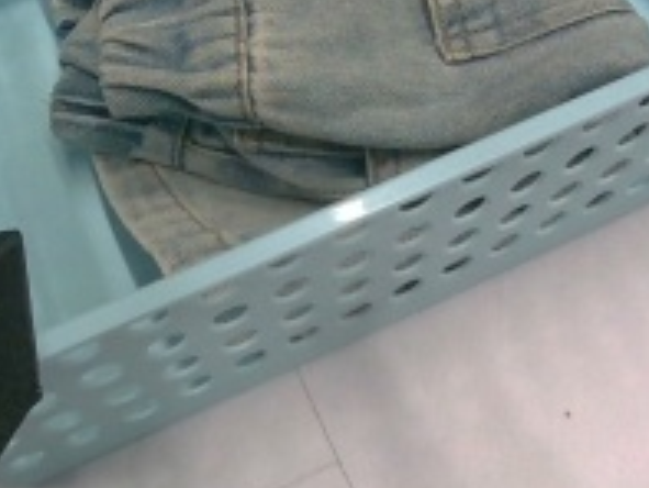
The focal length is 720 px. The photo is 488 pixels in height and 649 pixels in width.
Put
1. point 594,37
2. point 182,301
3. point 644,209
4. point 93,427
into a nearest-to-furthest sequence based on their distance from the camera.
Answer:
point 182,301 → point 93,427 → point 594,37 → point 644,209

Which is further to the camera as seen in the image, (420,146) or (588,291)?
(588,291)

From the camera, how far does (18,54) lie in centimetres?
26.9

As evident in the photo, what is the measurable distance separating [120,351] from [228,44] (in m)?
0.084

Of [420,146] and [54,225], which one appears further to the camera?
[54,225]

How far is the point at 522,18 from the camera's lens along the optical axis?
0.207 meters

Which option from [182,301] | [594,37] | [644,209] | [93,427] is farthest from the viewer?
[644,209]

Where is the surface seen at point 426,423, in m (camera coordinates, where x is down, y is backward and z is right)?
(0.048, -0.193, 0.027)

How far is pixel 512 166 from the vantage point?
154mm

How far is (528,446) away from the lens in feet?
0.620

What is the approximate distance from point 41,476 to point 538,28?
18.3 centimetres

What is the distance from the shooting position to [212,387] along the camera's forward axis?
18.5 centimetres

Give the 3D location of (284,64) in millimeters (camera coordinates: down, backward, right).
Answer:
(-46, -181, -10)

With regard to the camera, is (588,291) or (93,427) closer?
(93,427)

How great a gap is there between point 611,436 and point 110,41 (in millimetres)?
170

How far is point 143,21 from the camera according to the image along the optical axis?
0.199 meters

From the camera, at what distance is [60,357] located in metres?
0.124

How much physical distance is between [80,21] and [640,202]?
18.5 centimetres

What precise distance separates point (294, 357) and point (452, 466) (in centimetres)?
4.9

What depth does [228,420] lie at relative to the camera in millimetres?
196

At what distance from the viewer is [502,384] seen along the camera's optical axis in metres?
0.197

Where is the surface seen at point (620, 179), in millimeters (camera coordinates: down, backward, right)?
(-17, -191, 78)
